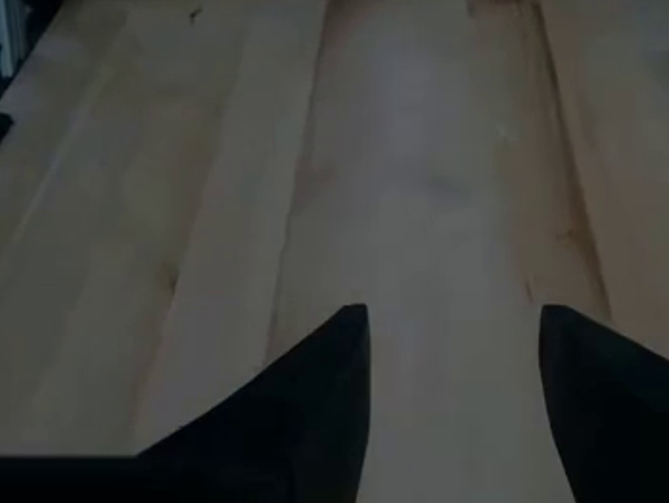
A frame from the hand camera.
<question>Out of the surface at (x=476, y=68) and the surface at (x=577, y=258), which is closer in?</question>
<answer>The surface at (x=577, y=258), I think.</answer>
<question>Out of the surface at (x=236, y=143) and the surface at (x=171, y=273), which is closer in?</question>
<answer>The surface at (x=171, y=273), I think.</answer>
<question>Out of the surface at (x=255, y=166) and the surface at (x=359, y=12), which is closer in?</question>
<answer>The surface at (x=255, y=166), I think.</answer>
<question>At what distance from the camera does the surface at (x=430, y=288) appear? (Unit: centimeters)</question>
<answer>Depth: 26.0 cm.</answer>
